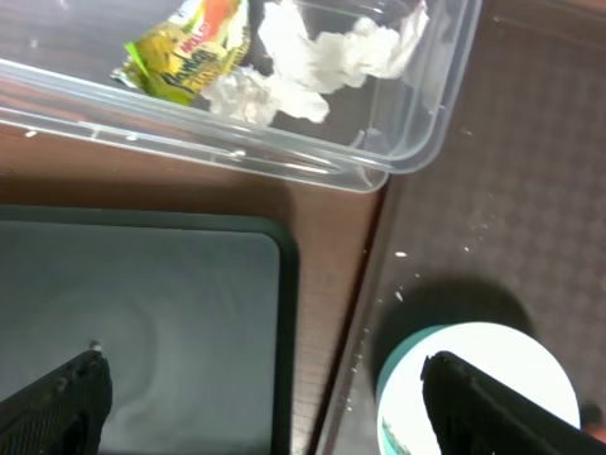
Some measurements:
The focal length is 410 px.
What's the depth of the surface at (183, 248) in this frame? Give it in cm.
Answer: I'd say 27.8 centimeters.
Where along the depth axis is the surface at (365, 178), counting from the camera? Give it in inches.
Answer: It's roughly 11.5 inches from the lens.
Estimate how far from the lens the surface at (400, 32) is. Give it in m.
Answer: It's 0.253 meters away.
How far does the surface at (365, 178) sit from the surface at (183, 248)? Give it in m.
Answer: Around 0.136 meters.
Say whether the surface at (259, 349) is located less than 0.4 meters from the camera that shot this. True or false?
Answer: true
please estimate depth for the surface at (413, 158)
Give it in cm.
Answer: The camera is 19.7 centimeters from the surface at (413, 158).
